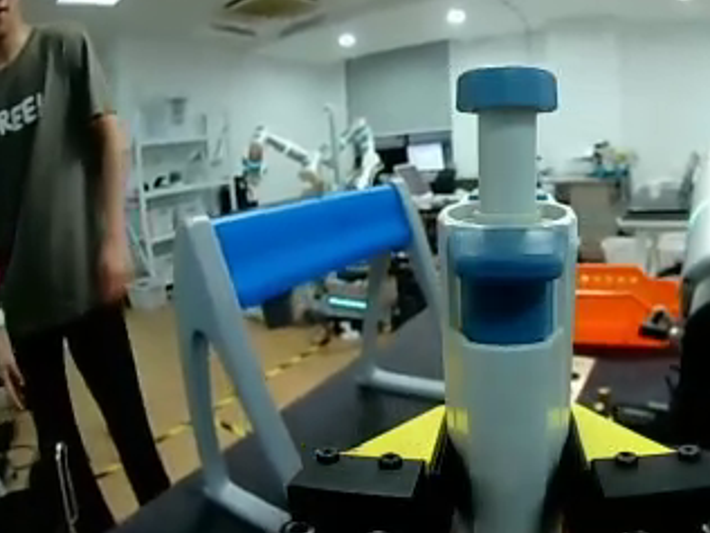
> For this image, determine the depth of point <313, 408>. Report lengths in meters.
0.60 metres
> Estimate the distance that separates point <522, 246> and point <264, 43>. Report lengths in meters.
5.50 metres
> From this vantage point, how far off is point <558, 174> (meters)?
4.33 metres
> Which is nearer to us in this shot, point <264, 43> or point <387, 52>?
Point <264, 43>
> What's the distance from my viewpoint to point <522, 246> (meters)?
0.07 metres
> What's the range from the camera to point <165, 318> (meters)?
3.73 metres
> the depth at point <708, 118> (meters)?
3.92 metres
